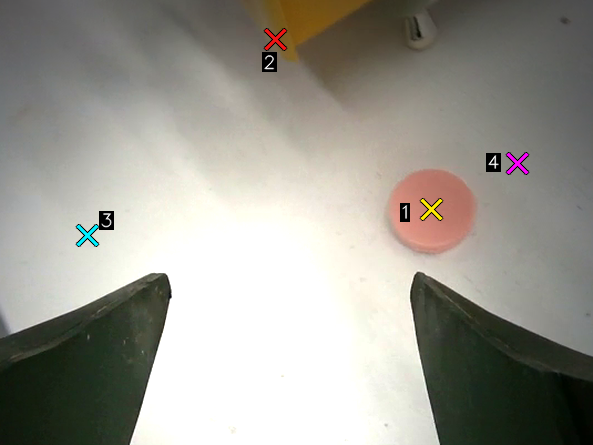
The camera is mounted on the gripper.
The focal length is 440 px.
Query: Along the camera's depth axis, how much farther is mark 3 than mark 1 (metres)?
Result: 0.08
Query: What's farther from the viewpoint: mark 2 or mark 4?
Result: mark 4
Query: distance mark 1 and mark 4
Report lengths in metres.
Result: 0.07
